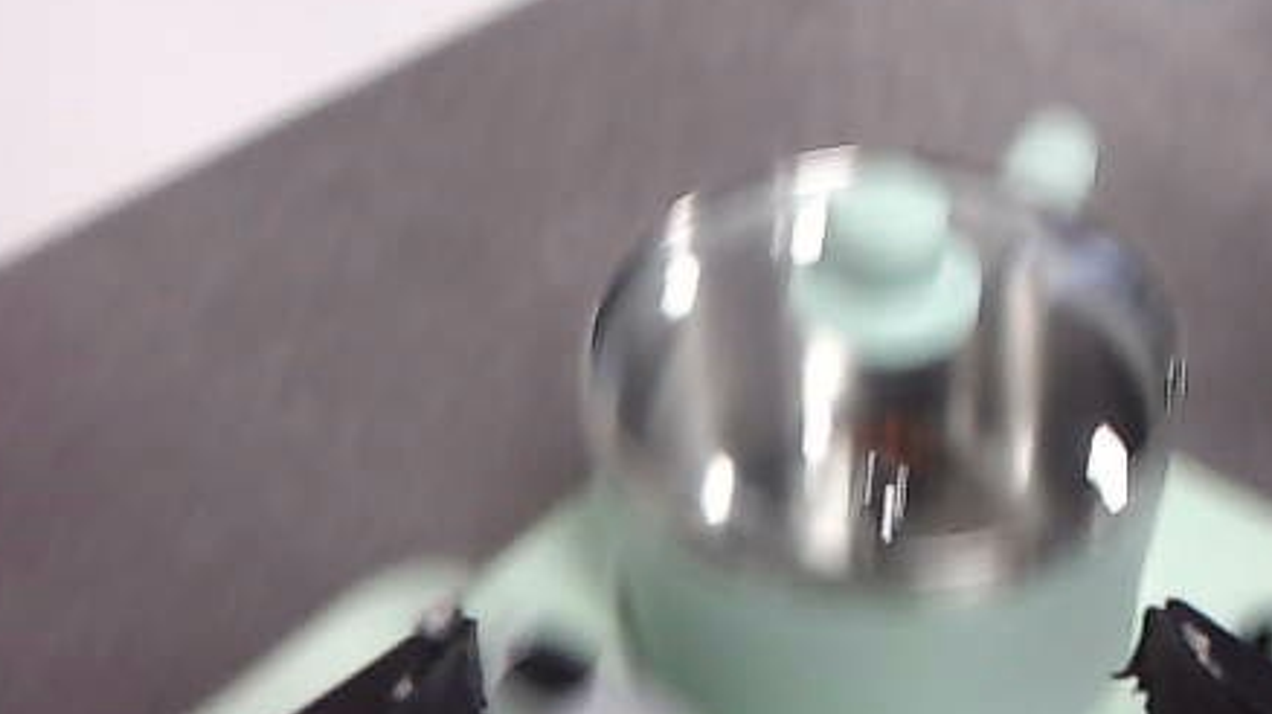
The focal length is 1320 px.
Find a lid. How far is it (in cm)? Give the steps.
Location: (893, 338)
Edge pixels: (589, 407), (1171, 334)
Apparent size = sqrt((1171 - 589)^2 + (407 - 334)^2) = 587 px
Actual size: about 15.9 cm
Depth = focal length * actual size / apparent size = 1320 * 15.9 / 587 = 35.8 cm
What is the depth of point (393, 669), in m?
0.108
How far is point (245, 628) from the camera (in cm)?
46.6
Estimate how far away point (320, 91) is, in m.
0.748
